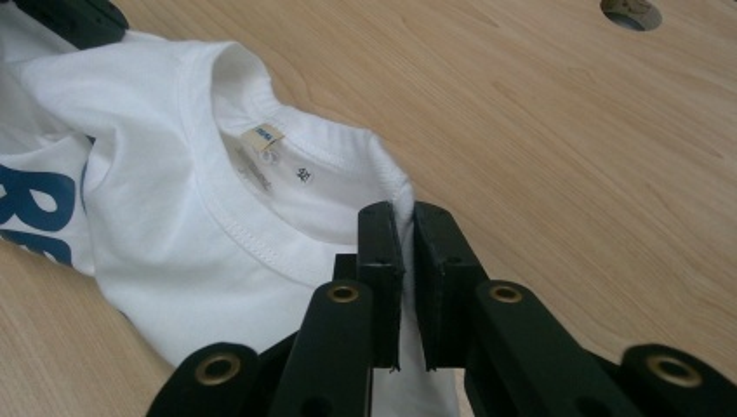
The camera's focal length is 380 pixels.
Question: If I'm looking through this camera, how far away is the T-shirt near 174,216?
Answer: The depth is 0.137 m.

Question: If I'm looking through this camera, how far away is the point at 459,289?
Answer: The depth is 0.075 m.

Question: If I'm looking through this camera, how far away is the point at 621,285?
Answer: The depth is 0.198 m.

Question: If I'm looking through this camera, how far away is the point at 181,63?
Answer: The depth is 0.168 m.

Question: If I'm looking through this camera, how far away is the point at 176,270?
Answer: The depth is 0.131 m.

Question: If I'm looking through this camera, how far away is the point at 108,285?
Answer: The depth is 0.144 m.

